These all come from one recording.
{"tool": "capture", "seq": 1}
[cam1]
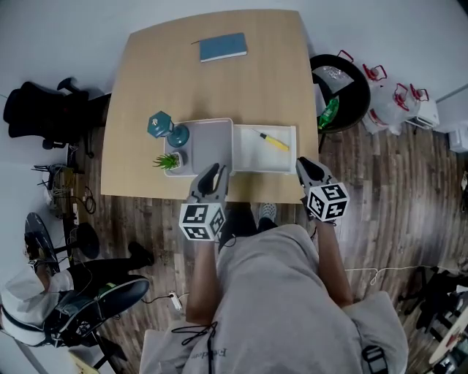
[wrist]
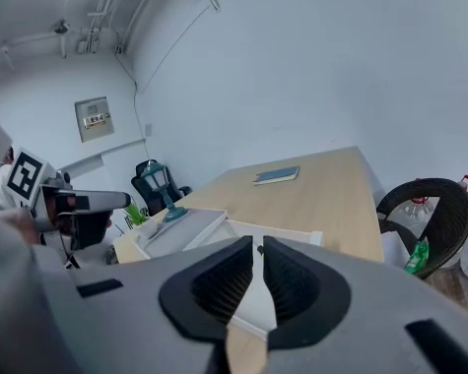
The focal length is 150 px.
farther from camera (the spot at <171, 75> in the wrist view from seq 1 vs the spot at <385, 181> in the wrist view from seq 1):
The spot at <171, 75> in the wrist view from seq 1.
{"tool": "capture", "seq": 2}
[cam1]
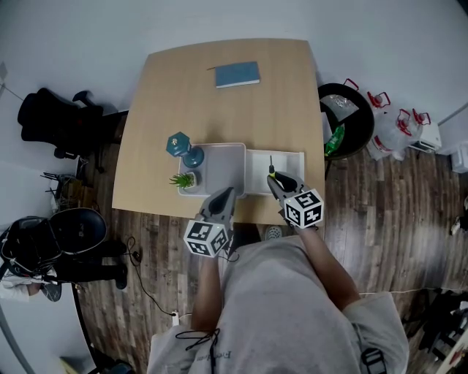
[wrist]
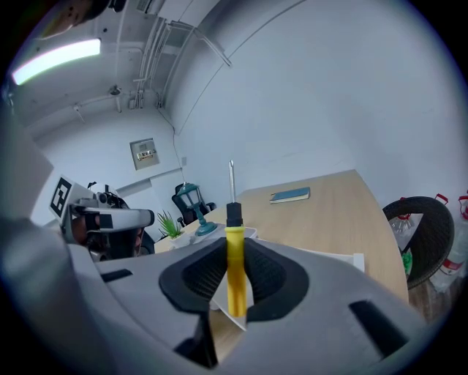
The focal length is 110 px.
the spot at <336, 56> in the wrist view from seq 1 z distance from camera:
47 centimeters.
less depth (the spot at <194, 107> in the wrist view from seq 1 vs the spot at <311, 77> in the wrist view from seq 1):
The spot at <311, 77> in the wrist view from seq 1.
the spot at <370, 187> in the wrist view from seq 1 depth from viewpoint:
32 centimeters.
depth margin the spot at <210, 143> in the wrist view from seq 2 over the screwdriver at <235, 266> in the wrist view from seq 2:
133 centimeters.
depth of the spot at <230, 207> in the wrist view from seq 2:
11 centimeters.
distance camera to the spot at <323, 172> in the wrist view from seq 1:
54 centimeters.
